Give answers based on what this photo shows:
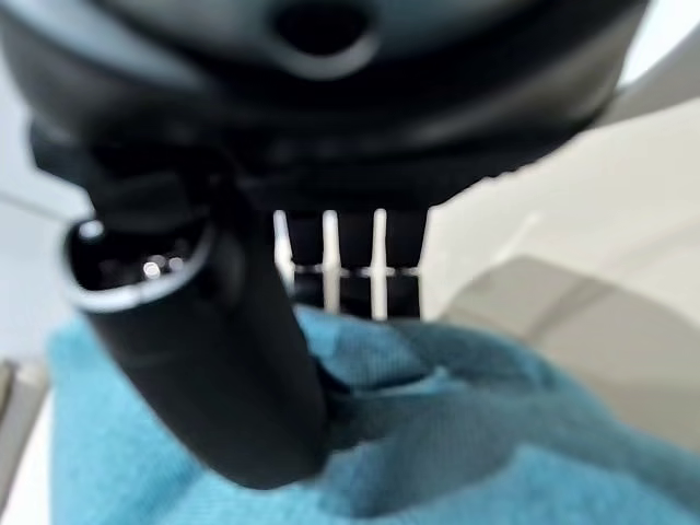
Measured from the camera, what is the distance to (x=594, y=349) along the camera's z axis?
151 millimetres

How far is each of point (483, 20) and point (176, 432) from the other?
93mm

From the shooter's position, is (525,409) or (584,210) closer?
(525,409)

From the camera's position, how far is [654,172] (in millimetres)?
148

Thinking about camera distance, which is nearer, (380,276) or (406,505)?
(406,505)

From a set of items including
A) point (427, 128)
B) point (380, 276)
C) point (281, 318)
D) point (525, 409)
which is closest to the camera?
point (427, 128)

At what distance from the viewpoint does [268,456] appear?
82 millimetres

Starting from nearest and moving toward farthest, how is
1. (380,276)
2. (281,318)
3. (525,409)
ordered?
(281,318)
(525,409)
(380,276)

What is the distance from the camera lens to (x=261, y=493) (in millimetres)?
91

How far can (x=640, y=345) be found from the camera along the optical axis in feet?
0.459

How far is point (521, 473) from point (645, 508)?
30mm

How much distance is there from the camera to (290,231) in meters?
0.135

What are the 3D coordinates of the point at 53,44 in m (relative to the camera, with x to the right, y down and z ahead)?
(-0.037, -0.029, 0.041)

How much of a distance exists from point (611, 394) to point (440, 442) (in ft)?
0.344

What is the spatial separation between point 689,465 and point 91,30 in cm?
15.9

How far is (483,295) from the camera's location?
194mm

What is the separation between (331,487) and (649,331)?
0.471 ft

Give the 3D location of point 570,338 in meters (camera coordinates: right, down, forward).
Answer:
(0.106, 0.031, 0.159)

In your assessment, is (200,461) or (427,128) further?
(200,461)

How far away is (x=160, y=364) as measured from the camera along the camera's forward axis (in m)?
0.061

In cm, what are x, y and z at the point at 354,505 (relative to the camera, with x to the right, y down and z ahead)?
(0.2, 6.2, 8.9)

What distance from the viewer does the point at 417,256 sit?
0.455 ft
